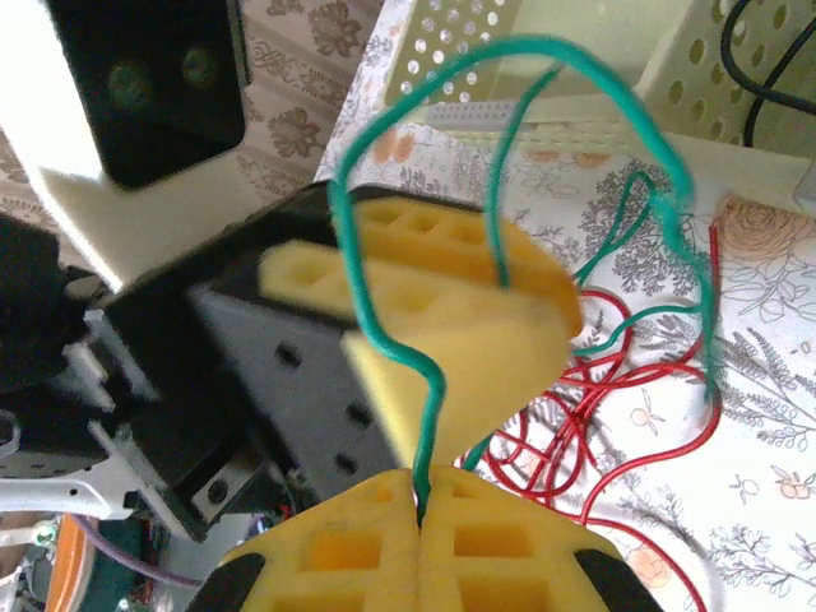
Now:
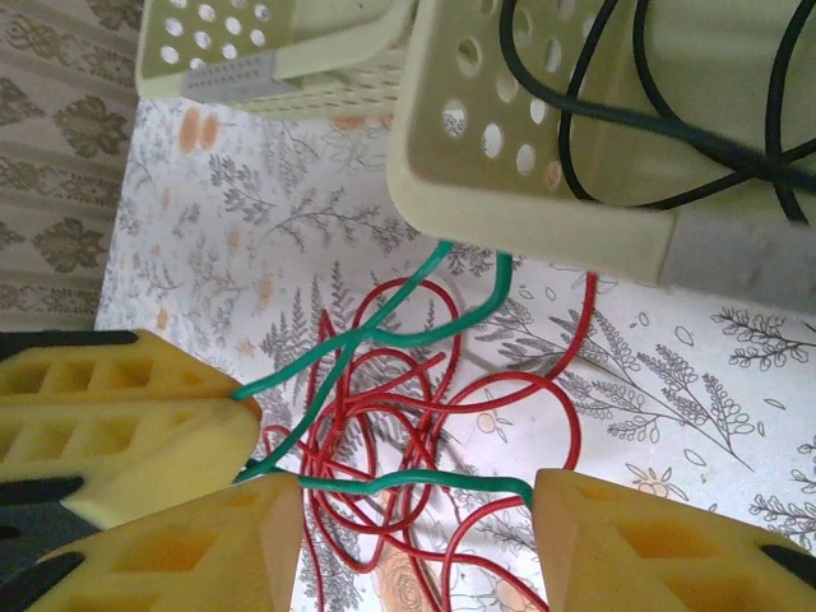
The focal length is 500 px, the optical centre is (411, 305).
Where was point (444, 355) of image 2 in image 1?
[607, 359]
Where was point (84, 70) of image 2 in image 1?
[298, 87]
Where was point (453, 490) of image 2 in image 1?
[599, 469]
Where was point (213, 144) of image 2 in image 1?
[407, 159]
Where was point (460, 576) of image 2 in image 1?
hidden
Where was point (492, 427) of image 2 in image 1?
[645, 421]
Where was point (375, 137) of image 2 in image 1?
[566, 170]
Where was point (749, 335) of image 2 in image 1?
out of view
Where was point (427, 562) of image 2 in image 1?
hidden
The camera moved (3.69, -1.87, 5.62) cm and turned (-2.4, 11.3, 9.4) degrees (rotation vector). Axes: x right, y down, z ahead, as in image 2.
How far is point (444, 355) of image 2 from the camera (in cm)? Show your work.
In image 1: (607, 359)
Lens distortion: small
Corrected for the turn = (607, 359) rotated by (2.4, -11.3, -9.4) degrees = (504, 313)
Shift in x = 504 − 444 = 60 px
Pixels from centre = 504 − 411 = 93 px
Depth = (focal length × move right − pixels from centre × move ahead) / shift = (500 × 3.69 − 93 × 5.62) / 60 = (1845 − 522.66) / 60 = 1322.34 / 60 = 22.0 cm
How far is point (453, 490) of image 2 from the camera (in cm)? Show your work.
In image 1: (599, 469)
Lens distortion: small
Corrected for the turn = (599, 469) rotated by (2.4, -11.3, -9.4) degrees = (512, 415)
Shift in y = 415 − 490 = -75 px
Pixels from centre = 415 − 305 = 110 px
Depth = (focal length × move down − pixels from centre × move ahead) / shift = (500 × (-1.87) − 110 × 5.62) / (-75) = (-935 − 618.2) / (-75) = -1553.2 / (-75) = 20.7 cm
